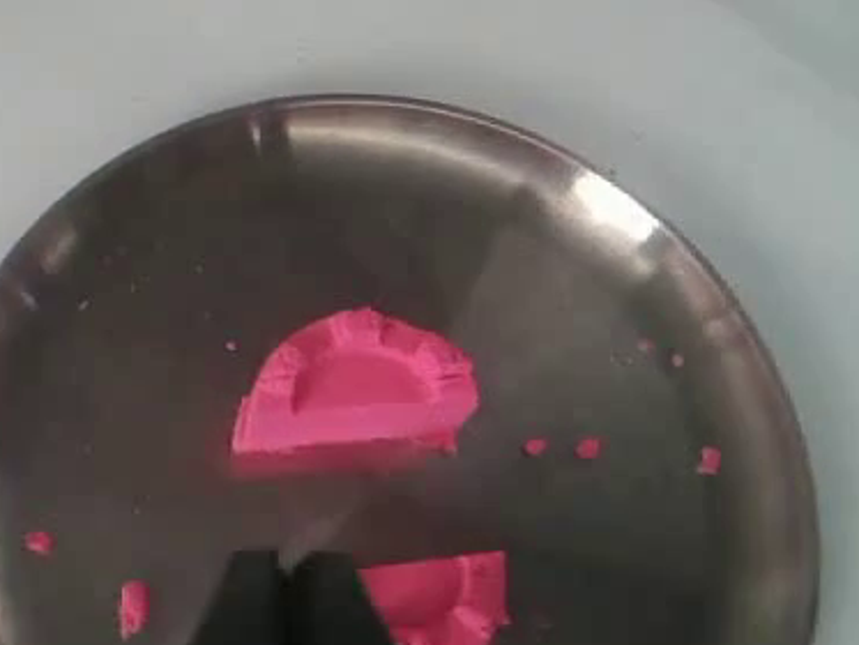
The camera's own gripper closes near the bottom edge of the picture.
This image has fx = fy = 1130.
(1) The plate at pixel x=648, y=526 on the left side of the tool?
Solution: no
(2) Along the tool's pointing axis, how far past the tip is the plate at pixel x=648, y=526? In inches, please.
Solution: It's 7.9in.
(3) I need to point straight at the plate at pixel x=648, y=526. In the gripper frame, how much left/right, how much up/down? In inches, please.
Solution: It's 4.4in to the right and 4.1in down.
